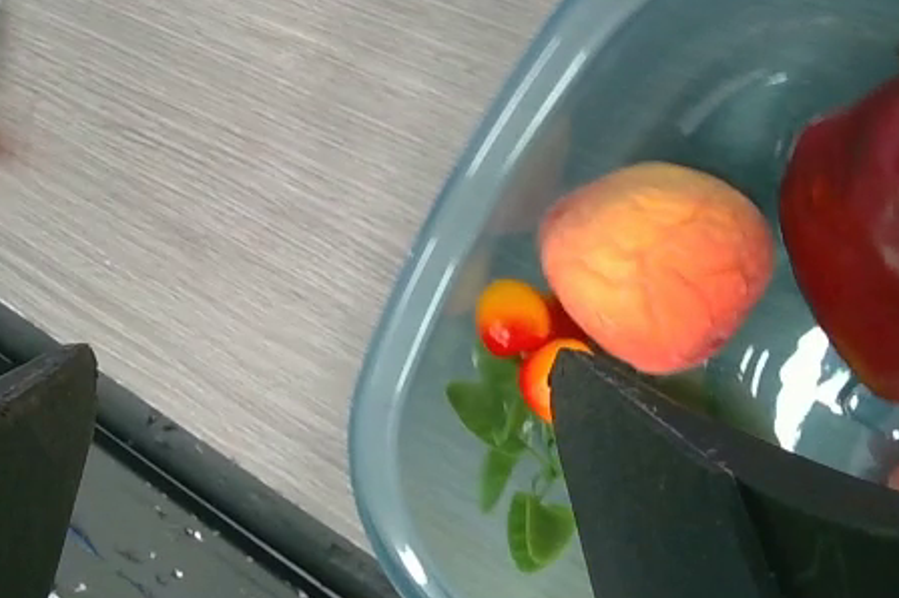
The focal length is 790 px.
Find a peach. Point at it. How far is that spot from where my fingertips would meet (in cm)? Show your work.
Where the fingertips would meet: at (319, 365), depth ≈ 14.9 cm
Peach: at (655, 251), depth ≈ 22.0 cm
Ahead = object depth - fingertip depth = 22.0 - 14.9 = 7.1 cm
Right of the fingertips ≈ 9.3 cm
Down from the fingertips ≈ -2.3 cm
Straight-line distance = √(ahead² + right² + down²) = √(7.1² + 9.3² + (-2.3)²) = 11.9 cm
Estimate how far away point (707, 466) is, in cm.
8.8
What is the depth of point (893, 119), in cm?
19.0
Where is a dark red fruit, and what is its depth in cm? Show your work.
Pixel: (877, 185)
Opposite edges: (876, 91), (876, 392)
Apparent size = 392 - 91 = 301 px
Physical size ≈ 7.9 cm
Distance = focal length · physical size / apparent size = 790 · 7.9 / 301 = 20.7 cm
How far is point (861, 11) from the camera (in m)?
0.221
